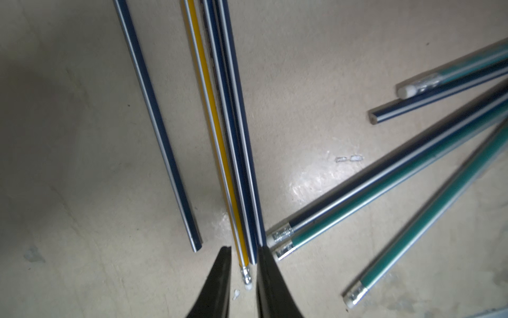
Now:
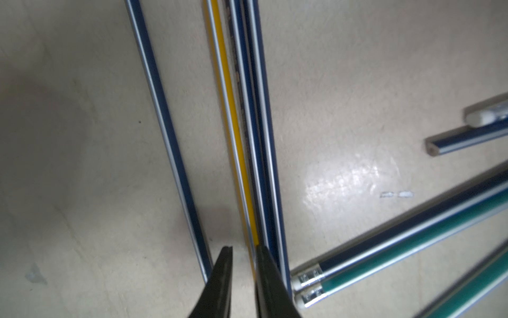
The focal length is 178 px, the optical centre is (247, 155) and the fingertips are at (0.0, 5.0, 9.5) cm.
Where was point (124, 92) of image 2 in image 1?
[114, 79]
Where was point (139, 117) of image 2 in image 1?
[128, 101]
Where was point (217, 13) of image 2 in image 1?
[193, 9]
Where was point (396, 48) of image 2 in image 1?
[341, 36]
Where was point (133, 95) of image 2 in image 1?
[122, 81]
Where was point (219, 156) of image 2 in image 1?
[200, 133]
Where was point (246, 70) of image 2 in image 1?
[219, 56]
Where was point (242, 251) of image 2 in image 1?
[223, 215]
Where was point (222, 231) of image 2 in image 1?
[205, 200]
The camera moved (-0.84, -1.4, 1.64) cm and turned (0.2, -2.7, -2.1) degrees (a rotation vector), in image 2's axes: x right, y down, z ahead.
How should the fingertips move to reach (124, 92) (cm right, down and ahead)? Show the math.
Match in image 1: (114, 79)
Lens distortion: small
Corrected for the turn = (114, 79) rotated by (-0.2, 2.7, 2.1) degrees = (130, 78)
Parallax in y = 78 − 92 = -14 px
Pixels from centre = 78 − 155 = -77 px
Depth = (focal length × move down − pixels from centre × move ahead) / parallax = (178 × (-1.4) − (-77) × 1.64) / (-14) = (-249.2 − (-126.28)) / (-14) = -122.92 / (-14) = 8.8 cm
Right of the camera ≈ -6.0 cm
Down from the camera ≈ -2.9 cm
From the fingertips = (right, down, depth) − fingertips = (-6.0, -2.9, 8.8) − (0.0, 5.0, 9.5) = (-6.0, -7.9, -0.7) cm
Between the fingers? no
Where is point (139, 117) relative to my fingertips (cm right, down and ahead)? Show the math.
Match in image 1: (128, 101)
Lens distortion: small, but non-square pixels can throw off triangulation
Estimated depth ≈ 9.4 cm
Right of the camera = (x − centre x) × depth / focal length = (139 − 247) × 9.4 / 178 = -5.7 cm
Down from the camera = (y − centre y) × depth / focal length = (117 − 155) × 9.4 / 178 = -2.0 cm
From the fingertips = (right, down, depth) − fingertips = (-5.7, -2.0, 9.4) − (0.0, 5.0, 9.5) = (-5.7, -7.0, -0.1) cm
Between the fingers? no
